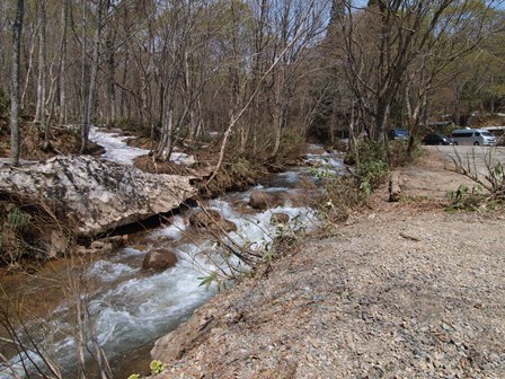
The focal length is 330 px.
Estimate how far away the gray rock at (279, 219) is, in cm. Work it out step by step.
Opposite edges: (270, 218), (289, 218)
Physical size ~ 28.9 cm
Size in pixels = 289 - 270 = 19 px
Distance = focal length * physical size / size in pixels = 330 * 28.9 / 19 = 501.9 cm
